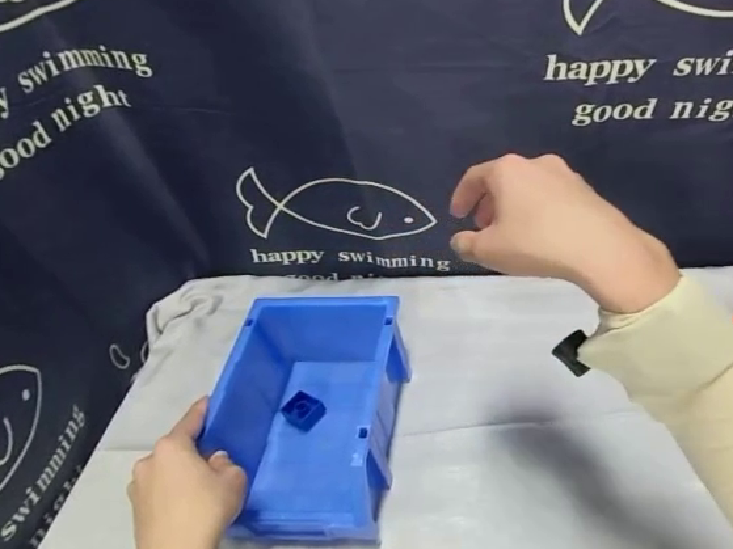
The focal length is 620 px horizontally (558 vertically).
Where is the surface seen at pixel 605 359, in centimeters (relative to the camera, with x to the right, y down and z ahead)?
(13.5, 5.4, 33.0)

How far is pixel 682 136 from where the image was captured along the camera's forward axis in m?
0.548

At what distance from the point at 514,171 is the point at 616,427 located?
13.79 inches

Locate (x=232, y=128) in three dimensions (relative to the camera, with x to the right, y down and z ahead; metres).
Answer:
(-0.134, -0.168, 0.688)

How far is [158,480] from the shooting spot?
48.7 cm

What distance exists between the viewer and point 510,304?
2.272 ft

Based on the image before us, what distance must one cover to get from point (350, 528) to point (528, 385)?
9.17 inches

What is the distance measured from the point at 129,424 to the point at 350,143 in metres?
0.409

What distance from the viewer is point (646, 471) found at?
1.747ft

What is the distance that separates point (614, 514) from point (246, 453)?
1.169 feet

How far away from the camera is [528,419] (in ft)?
1.979

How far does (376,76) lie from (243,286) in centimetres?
41.0

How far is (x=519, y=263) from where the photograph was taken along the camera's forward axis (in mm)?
343

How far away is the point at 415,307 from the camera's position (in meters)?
0.741

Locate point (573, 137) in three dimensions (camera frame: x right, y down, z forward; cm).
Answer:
(19.6, -14.6, 56.7)

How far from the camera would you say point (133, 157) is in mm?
746

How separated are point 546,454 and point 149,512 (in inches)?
13.40

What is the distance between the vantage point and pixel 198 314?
0.829 metres
